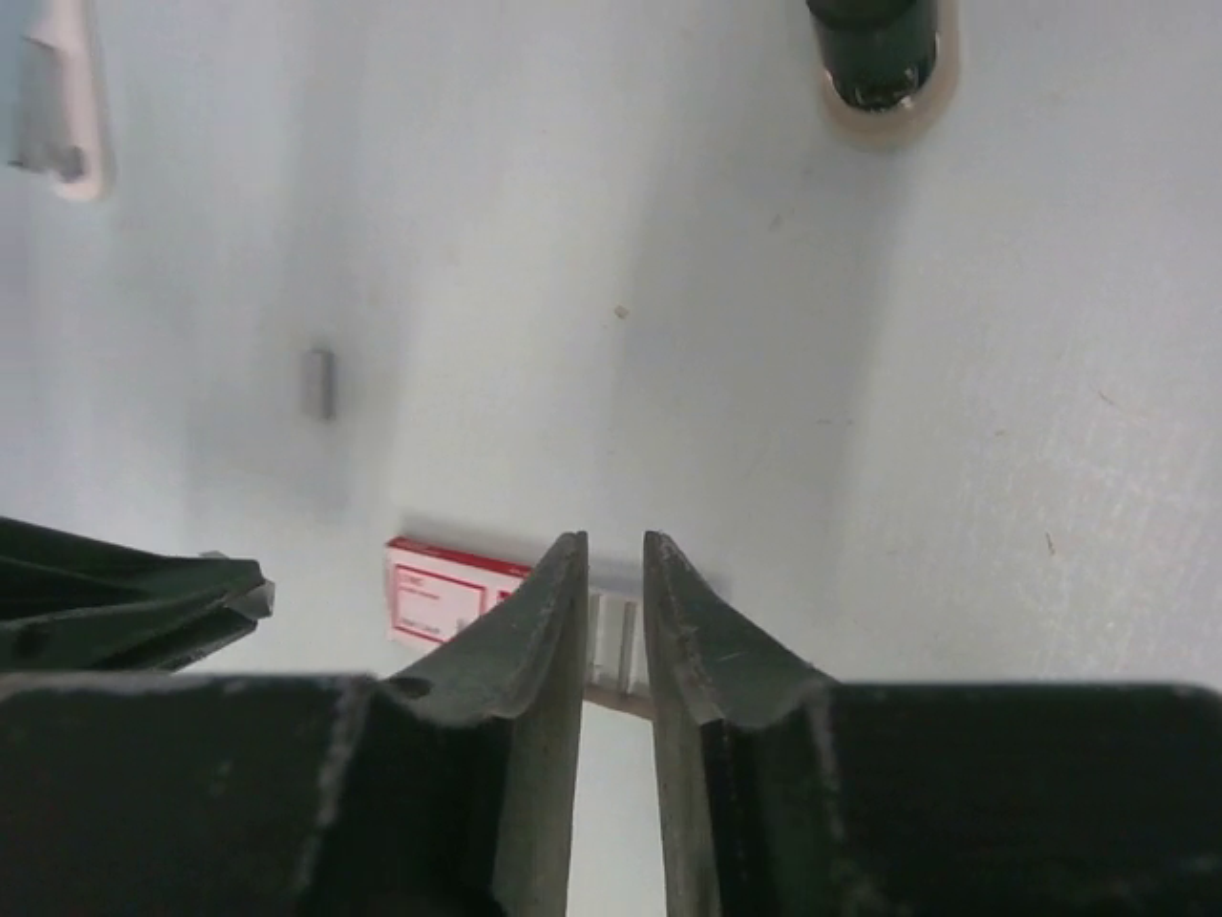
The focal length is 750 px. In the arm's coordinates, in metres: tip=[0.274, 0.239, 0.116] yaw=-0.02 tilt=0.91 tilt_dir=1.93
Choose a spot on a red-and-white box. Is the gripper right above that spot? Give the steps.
Red-and-white box: at (440, 587)
Where the gripper would land: (749, 498)
Gap right in the picture ~ -0.115 m
Gap up in the picture ~ -0.037 m
Picture right, in the arm's axes = (cos(yaw), sin(yaw)) = (cos(-0.02), sin(-0.02)) = (1.000, -0.020)
Picture up, in the arm's axes = (-sin(yaw), cos(yaw)) = (0.020, 1.000)
Move = gap right * picture right + gap up * picture up = -0.115 * (1.000, -0.020) + (-0.037) * (0.020, 1.000) = (-0.116, -0.035) m
Target = tip + move = (0.274, 0.239) + (-0.116, -0.035) = (0.158, 0.204) m
Distance to move = sqrt((-0.116)**2 + (-0.035)**2) = 0.121 m
Lined up (within 0.02 m)? 0.121 >= 0.02, so no
